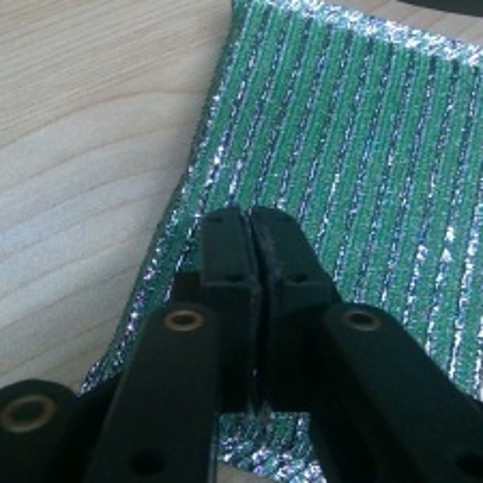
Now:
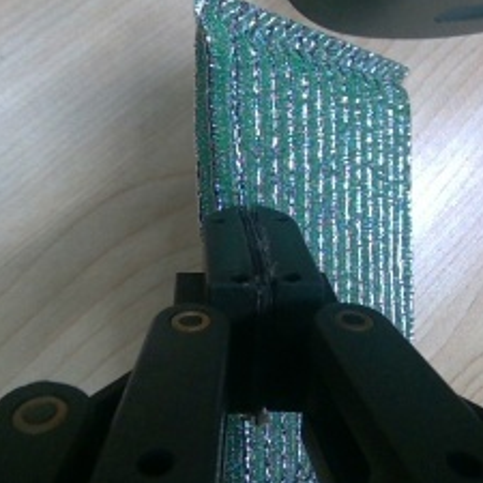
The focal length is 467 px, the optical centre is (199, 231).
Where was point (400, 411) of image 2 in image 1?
on the gripper
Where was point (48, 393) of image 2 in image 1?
on the gripper
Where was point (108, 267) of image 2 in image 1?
[85, 168]
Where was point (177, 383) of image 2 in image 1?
on the gripper
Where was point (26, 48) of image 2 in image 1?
out of view
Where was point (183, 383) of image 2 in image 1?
on the gripper
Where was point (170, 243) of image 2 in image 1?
[162, 158]
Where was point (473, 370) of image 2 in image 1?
out of view
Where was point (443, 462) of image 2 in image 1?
on the gripper
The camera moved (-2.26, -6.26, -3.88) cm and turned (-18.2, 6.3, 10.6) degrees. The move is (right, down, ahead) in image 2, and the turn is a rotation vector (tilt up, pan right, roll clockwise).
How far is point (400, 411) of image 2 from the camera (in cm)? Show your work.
Same point in image 1: it moves with the camera, so can't triangulate
Depth by eye ≈ 5.5 cm
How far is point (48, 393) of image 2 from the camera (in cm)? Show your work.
Same point in image 1: it moves with the camera, so can't triangulate
Depth by eye ≈ 6.2 cm
